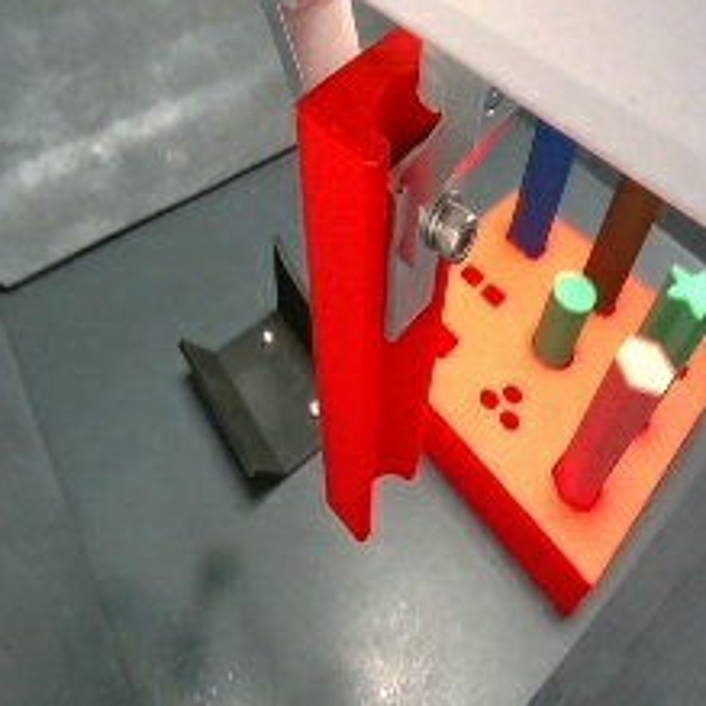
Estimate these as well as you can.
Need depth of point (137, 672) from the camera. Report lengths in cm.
33.2 centimeters
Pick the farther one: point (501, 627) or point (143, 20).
point (143, 20)
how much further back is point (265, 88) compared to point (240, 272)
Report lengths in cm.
8.9 centimeters
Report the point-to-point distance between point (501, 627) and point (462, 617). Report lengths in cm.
2.8 centimeters
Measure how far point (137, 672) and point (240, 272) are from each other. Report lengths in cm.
29.7 centimeters
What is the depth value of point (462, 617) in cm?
36.1 centimeters
